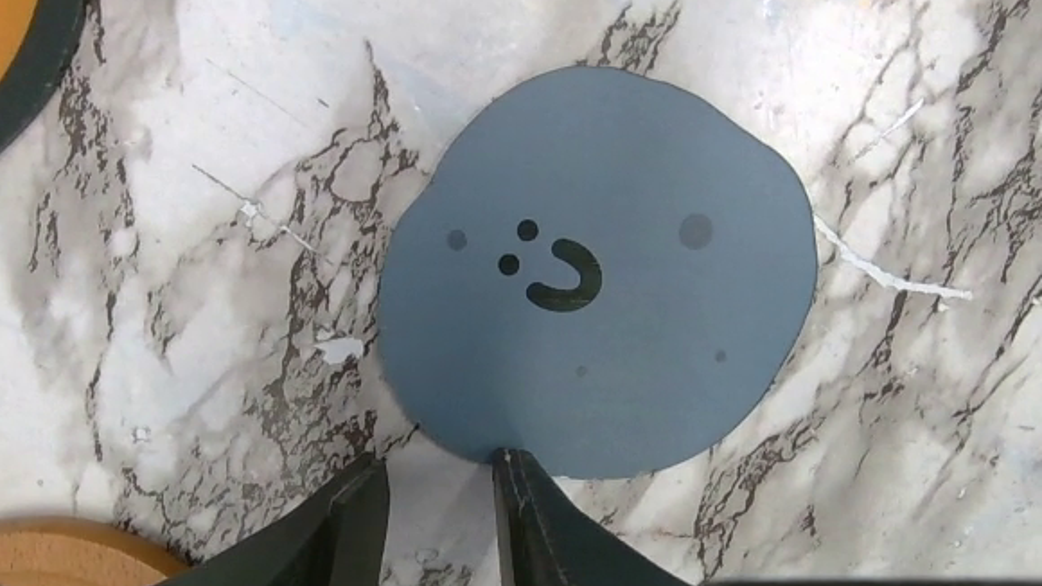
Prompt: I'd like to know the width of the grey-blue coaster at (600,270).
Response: around 3.3 inches

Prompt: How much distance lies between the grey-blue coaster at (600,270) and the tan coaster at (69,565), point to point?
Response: around 5.0 inches

